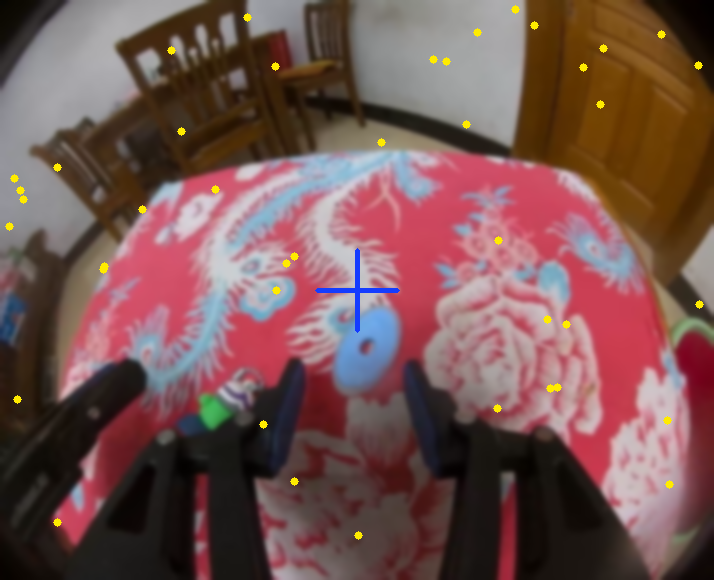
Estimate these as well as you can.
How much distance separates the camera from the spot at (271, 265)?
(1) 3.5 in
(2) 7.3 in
2
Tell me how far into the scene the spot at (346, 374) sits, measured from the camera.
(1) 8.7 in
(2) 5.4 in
2
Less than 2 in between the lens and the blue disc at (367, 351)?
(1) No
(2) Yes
1
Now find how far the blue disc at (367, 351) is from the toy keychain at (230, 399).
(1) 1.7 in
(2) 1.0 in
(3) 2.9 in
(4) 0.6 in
3
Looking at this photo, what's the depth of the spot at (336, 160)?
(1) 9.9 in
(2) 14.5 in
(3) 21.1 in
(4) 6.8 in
1
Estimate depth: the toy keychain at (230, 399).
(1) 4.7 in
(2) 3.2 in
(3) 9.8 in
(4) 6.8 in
1
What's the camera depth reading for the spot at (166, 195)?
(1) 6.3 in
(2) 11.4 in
2
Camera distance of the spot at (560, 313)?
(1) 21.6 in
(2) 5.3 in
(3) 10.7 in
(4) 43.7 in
2
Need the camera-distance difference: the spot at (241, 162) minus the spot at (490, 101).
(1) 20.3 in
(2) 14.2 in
1
